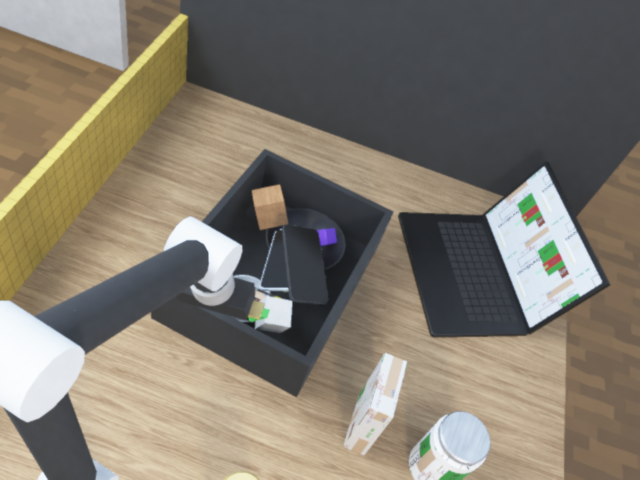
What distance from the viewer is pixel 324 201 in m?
1.24

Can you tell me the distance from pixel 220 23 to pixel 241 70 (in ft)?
0.40

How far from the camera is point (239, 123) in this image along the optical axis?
1.45 metres

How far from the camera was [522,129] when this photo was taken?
1325 mm

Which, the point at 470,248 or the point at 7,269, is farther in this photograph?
the point at 470,248

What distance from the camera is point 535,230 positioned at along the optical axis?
1258 millimetres

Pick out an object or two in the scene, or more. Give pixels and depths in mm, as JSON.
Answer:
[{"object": "box", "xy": [375, 404], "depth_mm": 875}, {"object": "block", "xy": [269, 207], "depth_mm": 1157}]

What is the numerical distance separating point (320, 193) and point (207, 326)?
0.39 m

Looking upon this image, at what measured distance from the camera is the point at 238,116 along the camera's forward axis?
4.794 feet

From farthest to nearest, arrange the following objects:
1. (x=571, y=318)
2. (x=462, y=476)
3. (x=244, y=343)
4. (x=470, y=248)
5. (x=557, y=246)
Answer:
1. (x=571, y=318)
2. (x=470, y=248)
3. (x=557, y=246)
4. (x=244, y=343)
5. (x=462, y=476)

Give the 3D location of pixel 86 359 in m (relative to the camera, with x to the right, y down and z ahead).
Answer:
(-0.396, 0.203, 1.001)

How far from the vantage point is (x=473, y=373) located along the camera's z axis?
1.14 metres

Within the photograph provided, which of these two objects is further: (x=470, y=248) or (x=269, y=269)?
(x=470, y=248)

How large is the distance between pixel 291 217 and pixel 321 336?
34.0 centimetres

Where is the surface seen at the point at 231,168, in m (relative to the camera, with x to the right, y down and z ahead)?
(-0.202, -0.163, 1.346)

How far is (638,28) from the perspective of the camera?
110.2 cm

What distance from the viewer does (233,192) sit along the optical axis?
1.14 metres

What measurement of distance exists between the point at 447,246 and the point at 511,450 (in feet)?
1.47
